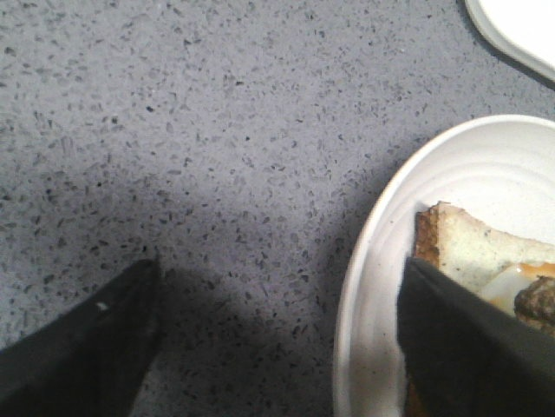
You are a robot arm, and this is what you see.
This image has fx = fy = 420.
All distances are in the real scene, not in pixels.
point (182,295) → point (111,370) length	4.6 cm.
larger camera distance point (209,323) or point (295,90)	Point (295,90).
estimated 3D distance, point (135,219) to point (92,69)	5.0 cm.
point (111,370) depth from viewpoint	8.4 cm.
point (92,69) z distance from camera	13.6 cm.
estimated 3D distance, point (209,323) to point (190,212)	3.5 cm.
